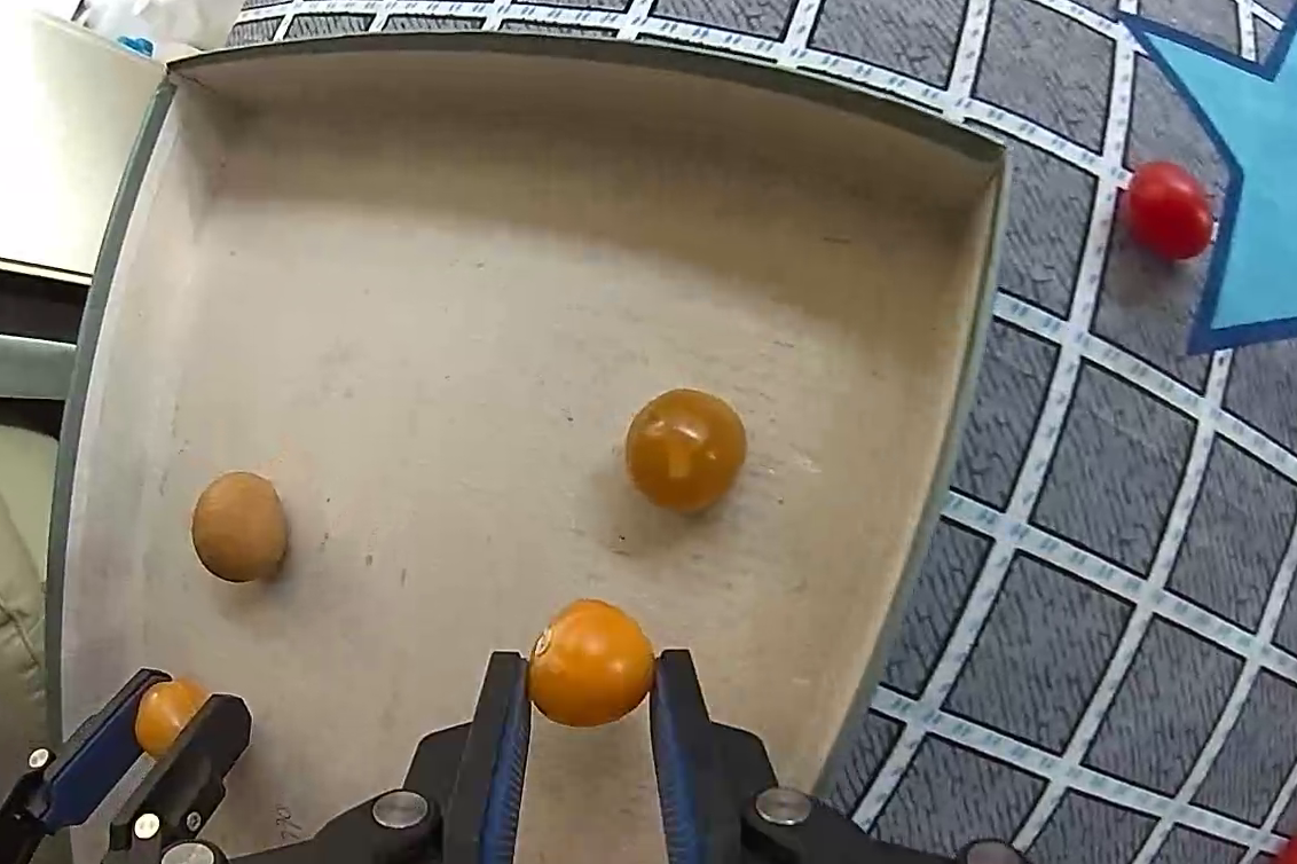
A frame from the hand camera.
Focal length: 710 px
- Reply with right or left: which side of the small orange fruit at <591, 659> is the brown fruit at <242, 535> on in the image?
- Left.
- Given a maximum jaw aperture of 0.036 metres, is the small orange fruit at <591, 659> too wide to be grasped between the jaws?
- No.
